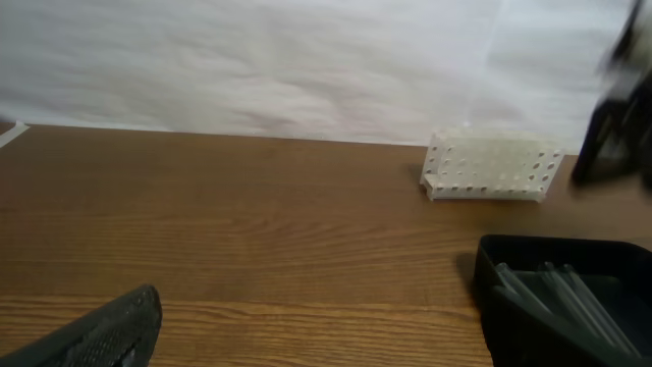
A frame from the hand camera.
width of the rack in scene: 10 cm
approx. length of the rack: 18 cm
